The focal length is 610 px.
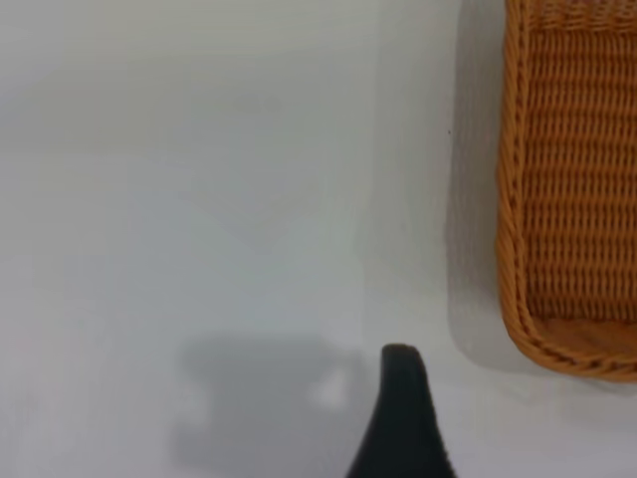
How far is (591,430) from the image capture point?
0.412m

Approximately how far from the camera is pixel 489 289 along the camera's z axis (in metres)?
0.433

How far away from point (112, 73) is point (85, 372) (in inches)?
8.62

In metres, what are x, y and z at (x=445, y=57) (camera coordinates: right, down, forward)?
(0.093, -0.146, 0.473)

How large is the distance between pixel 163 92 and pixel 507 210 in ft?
0.867

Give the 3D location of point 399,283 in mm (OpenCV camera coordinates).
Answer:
(53, 26, 431)

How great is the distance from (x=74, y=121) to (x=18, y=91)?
0.048 m

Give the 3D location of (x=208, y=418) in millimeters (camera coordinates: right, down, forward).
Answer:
(-76, 113, 401)

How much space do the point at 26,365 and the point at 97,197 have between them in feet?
0.402

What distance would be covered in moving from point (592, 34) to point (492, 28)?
0.075 meters

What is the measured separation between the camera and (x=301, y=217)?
17.30 inches

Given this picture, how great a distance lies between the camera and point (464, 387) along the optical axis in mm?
415

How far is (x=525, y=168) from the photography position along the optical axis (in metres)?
0.450

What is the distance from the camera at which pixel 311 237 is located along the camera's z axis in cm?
43.6

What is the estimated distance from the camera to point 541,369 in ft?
1.380

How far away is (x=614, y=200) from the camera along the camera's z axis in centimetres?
44.3

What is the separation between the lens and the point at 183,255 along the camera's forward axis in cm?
42.9

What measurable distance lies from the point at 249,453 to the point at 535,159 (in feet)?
0.946
